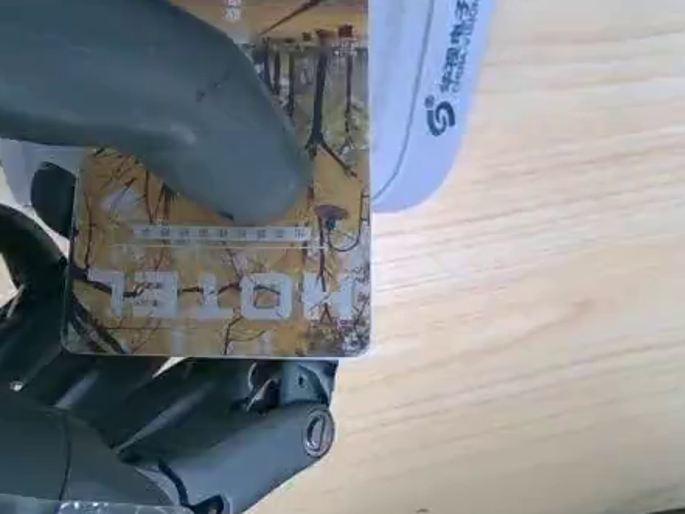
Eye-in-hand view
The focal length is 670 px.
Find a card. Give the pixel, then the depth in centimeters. (222,295), 12.0 centimetres
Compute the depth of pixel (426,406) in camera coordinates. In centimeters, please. Maybe 28.8 centimetres.
